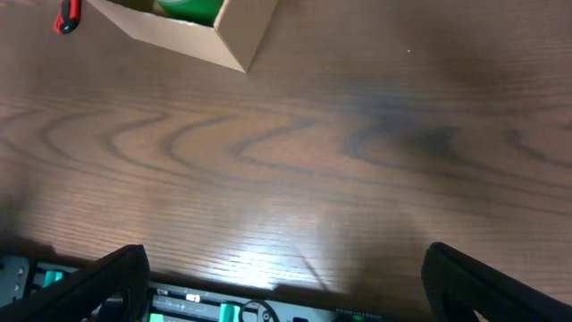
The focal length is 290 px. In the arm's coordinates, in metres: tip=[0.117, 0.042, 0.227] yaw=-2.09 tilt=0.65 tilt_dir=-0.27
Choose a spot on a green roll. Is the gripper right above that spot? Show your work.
Green roll: pixel (195, 13)
Where the gripper would land: (324, 232)
Offset right in the picture ≈ -0.156 m
Offset up in the picture ≈ 0.271 m
Picture right, in the arm's axes = (cos(yaw), sin(yaw)) = (cos(-2.09), sin(-2.09)) = (-0.496, -0.868)
Picture up, in the arm's axes = (-sin(yaw), cos(yaw)) = (0.868, -0.496)
Move = offset right × picture right + offset up × picture up = -0.156 × (-0.496, -0.868) + 0.271 × (0.868, -0.496) = (0.313, 0.001) m
Goal = tip + move = (0.117, 0.042) + (0.313, 0.001) = (0.430, 0.043) m
Distance to move = √(0.313² + 0.001²) = 0.313 m
Lined up (within 0.02 m)? 0.313 ≥ 0.02, so no
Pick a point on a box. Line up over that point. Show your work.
Box: pixel (223, 44)
Where the gripper would land: (324, 232)
Offset right in the picture ≈ -0.098 m
Offset up in the picture ≈ 0.197 m
Picture right, in the arm's axes = (cos(yaw), sin(yaw)) = (cos(-2.09), sin(-2.09)) = (-0.496, -0.868)
Picture up, in the arm's axes = (-sin(yaw), cos(yaw)) = (0.868, -0.496)
Move = offset right × picture right + offset up × picture up = -0.098 × (-0.496, -0.868) + 0.197 × (0.868, -0.496) = (0.220, -0.013) m
Goal = tip + move = (0.117, 0.042) + (0.220, -0.013) = (0.337, 0.029) m
Distance to move = √(0.220² + (-0.013)²) = 0.220 m
Lined up before moving (within 0.02 m)? 0.220 ≥ 0.02, so no
